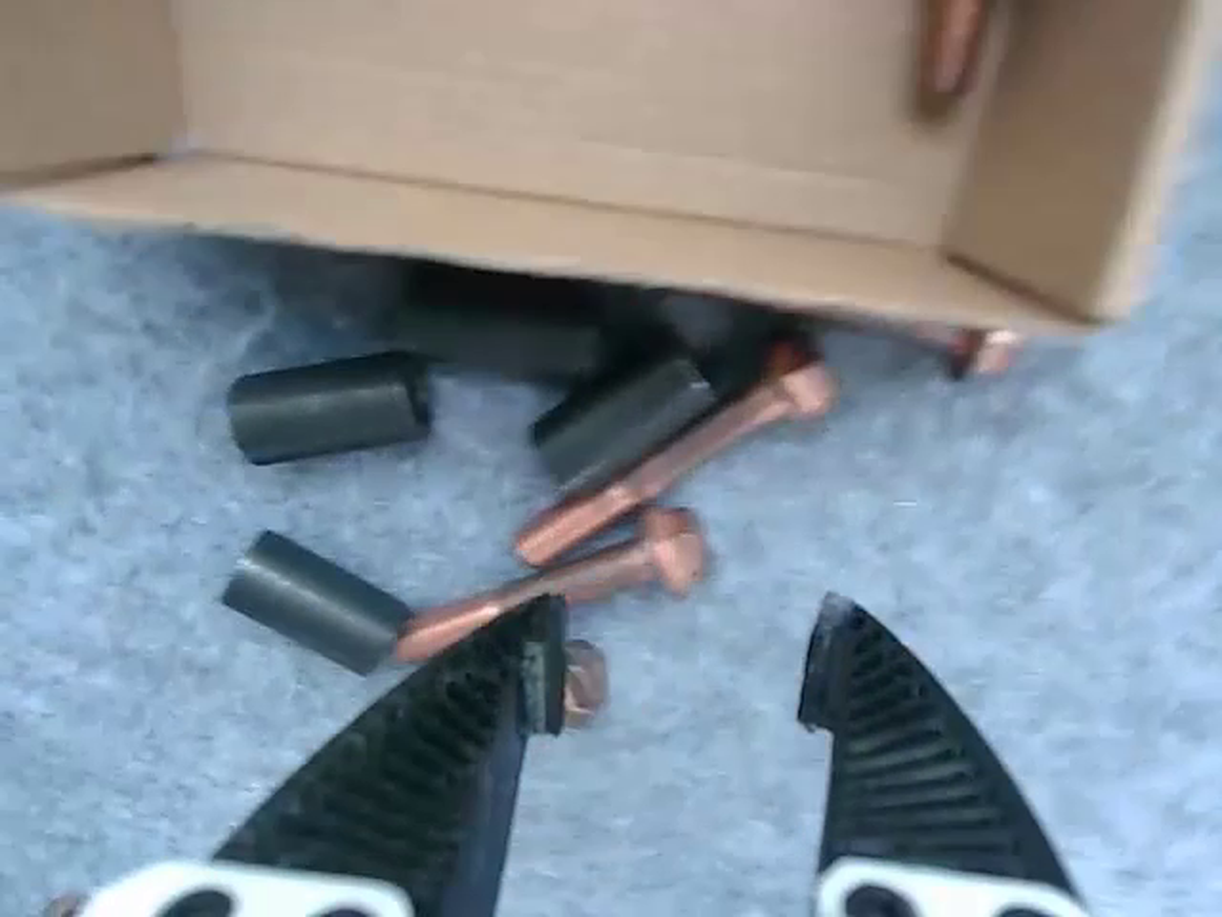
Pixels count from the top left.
1. How much length does the sleeve have? (in cm)
About 3.5 cm.
2. How broad is the sleeve? (in cm)
About 1.8 cm.
3. Compute the depth of the box in camera coordinates. (in cm)
About 13.4 cm.
4. i need the depth for the sleeve
(in cm)
About 17.7 cm.
